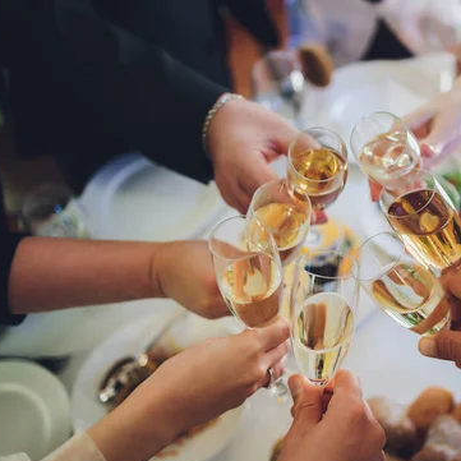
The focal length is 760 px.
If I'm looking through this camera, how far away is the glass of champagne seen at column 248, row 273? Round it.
~28 in
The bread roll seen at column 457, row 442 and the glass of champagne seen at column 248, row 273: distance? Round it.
~10 in
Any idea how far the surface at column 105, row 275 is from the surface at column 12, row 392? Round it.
~6 in
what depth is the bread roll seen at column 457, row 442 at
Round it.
~28 in
